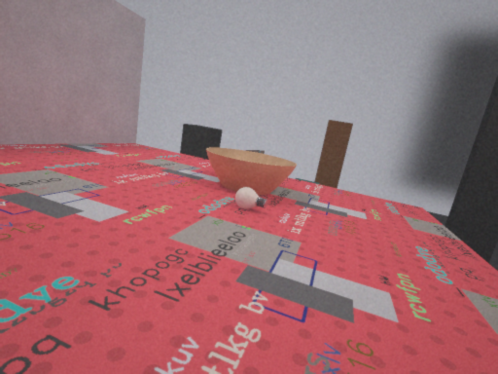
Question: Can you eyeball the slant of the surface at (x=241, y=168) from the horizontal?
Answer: 64 deg

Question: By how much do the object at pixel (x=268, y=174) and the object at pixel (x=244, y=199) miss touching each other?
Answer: 1.9 in

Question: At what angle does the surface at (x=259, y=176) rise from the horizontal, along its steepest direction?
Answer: 60 deg

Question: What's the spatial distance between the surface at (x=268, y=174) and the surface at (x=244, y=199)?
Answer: 3.6 in

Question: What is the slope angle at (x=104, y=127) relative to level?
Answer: 90 deg

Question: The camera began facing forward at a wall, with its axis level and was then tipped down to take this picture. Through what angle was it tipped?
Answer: 13 deg

